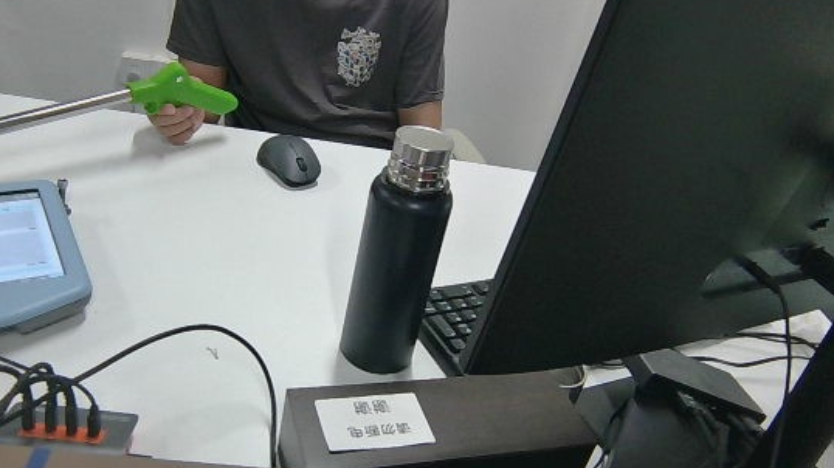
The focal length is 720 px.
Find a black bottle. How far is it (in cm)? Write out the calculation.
Location: (397, 251)
Opposite edges: (360, 239), (438, 259)
Apparent size = √((438 - 360)² + (259 - 239)²) = 81 px
Real size ≈ 7.2 cm
Distance = focal length · real size / apparent size = 720 · 7.2 / 81 = 64.0 cm
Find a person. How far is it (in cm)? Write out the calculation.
Location: (310, 3)
Opposite edges: (176, 2), (447, 17)
Apparent size = √((447 - 176)² + (17 - 2)²) = 271 px
Real size ≈ 46.2 cm
Distance = focal length · real size / apparent size = 720 · 46.2 / 271 = 122.7 cm
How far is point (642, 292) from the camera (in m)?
0.49
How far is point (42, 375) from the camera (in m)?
0.48
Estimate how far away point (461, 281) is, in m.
0.81
